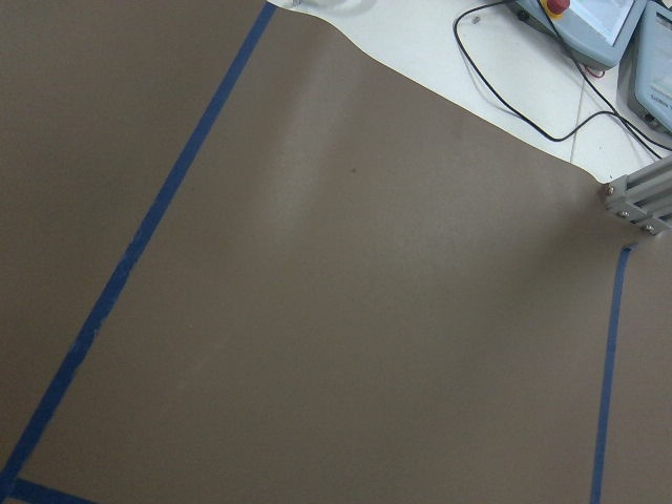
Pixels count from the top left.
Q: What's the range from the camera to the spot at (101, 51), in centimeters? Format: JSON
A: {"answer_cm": 35.7}
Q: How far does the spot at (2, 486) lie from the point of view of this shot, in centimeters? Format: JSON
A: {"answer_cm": 26.5}
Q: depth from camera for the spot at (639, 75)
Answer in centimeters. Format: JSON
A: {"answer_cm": 69.9}
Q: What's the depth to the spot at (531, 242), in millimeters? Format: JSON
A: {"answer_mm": 440}
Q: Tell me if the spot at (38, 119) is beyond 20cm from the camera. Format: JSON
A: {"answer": true}
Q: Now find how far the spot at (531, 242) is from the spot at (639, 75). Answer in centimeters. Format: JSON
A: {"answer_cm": 44.2}
